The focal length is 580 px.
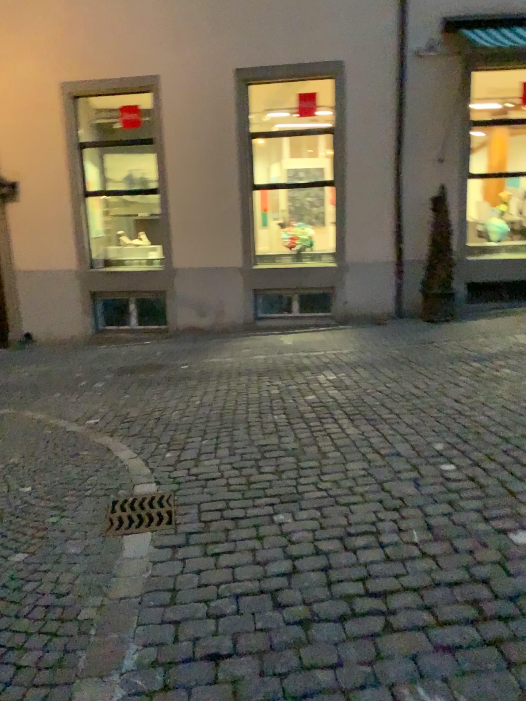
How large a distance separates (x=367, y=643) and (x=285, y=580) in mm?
528

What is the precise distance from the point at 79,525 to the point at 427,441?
7.99 ft

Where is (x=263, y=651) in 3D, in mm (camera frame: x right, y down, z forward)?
(4, 1116, 2094)

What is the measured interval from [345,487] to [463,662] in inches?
61.9

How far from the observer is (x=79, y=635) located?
224 centimetres

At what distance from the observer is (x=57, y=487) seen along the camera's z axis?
12.3 ft

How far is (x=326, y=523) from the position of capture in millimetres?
3051

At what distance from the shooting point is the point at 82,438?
477 cm

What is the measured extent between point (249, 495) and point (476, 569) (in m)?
1.41

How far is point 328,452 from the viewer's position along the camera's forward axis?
164 inches

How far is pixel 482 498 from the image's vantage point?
317 cm

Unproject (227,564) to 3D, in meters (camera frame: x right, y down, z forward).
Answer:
(-0.16, 1.03, 2.71)

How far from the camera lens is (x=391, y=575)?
8.20 feet

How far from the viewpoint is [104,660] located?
6.91 feet

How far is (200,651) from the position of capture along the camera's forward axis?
2.12 metres

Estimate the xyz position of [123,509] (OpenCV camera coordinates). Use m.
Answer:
(-0.81, 0.97, 3.37)

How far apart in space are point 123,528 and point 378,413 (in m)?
2.53
